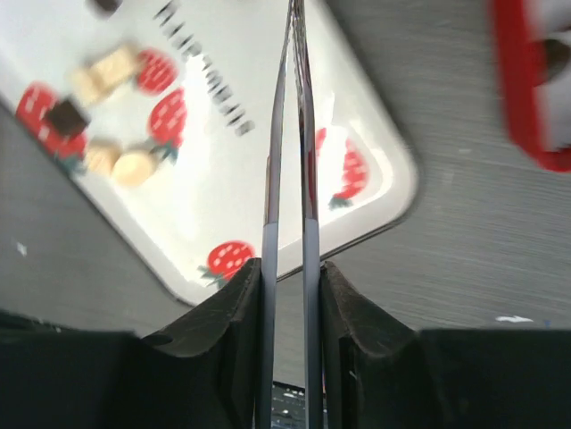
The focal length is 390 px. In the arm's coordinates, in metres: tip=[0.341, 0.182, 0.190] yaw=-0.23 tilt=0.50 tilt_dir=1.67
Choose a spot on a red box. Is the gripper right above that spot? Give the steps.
Red box: pixel (517, 49)
Going straight down, the gripper lands at: (329, 157)
Gap right in the picture ≈ 0.110 m
Gap up in the picture ≈ 0.078 m
Picture right, in the arm's axes = (cos(yaw), sin(yaw)) = (cos(-0.23), sin(-0.23)) = (0.974, -0.228)
Picture up, in the arm's axes = (-sin(yaw), cos(yaw)) = (0.228, 0.974)
Move = gap right · picture right + gap up · picture up = 0.110 · (0.974, -0.228) + 0.078 · (0.228, 0.974) = (0.125, 0.051) m
Goal = tip + move = (0.341, 0.182) + (0.125, 0.051) = (0.466, 0.233) m
Distance to move = √(0.125² + 0.051²) = 0.135 m
Lined up (within 0.02 m)? 0.135 ≥ 0.02, so no
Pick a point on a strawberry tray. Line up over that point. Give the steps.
Strawberry tray: pixel (189, 107)
Going straight down, the gripper lands at: (329, 157)
Gap right in the picture ≈ -0.112 m
Gap up in the picture ≈ 0.036 m
Picture right, in the arm's axes = (cos(yaw), sin(yaw)) = (cos(-0.23), sin(-0.23)) = (0.974, -0.228)
Picture up, in the arm's axes = (-sin(yaw), cos(yaw)) = (0.228, 0.974)
Move = gap right · picture right + gap up · picture up = -0.112 · (0.974, -0.228) + 0.036 · (0.228, 0.974) = (-0.101, 0.061) m
Goal = tip + move = (0.341, 0.182) + (-0.101, 0.061) = (0.240, 0.243) m
Distance to move = √((-0.101)² + 0.061²) = 0.118 m
Already lined up (within 0.02 m)? 0.118 ≥ 0.02, so no
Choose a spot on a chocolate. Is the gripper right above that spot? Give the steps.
Chocolate: pixel (63, 116)
Going straight down, the gripper lands at: (329, 157)
Gap right in the picture ≈ -0.219 m
Gap up in the picture ≈ 0.030 m
Picture right, in the arm's axes = (cos(yaw), sin(yaw)) = (cos(-0.23), sin(-0.23)) = (0.974, -0.228)
Picture up, in the arm's axes = (-sin(yaw), cos(yaw)) = (0.228, 0.974)
Move = gap right · picture right + gap up · picture up = -0.219 · (0.974, -0.228) + 0.030 · (0.228, 0.974) = (-0.206, 0.079) m
Goal = tip + move = (0.341, 0.182) + (-0.206, 0.079) = (0.135, 0.261) m
Distance to move = √((-0.206)² + 0.079²) = 0.221 m
Lined up (within 0.02 m)? 0.221 ≥ 0.02, so no
